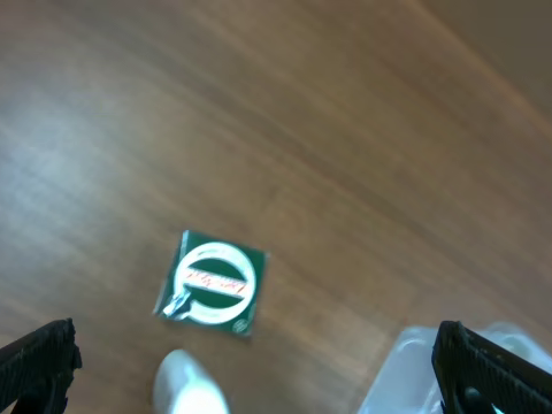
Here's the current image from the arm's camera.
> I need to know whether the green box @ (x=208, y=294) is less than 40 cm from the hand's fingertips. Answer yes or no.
Yes
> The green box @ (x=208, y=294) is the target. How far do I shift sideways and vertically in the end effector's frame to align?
Left 3.3 cm, down 9.6 cm
